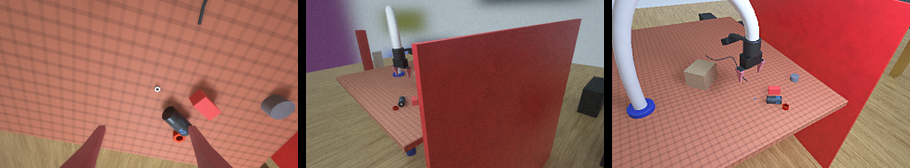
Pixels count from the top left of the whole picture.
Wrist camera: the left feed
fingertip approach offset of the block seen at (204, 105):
3.4 inches.
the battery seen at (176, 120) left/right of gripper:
Right.
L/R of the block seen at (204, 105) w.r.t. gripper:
Right.
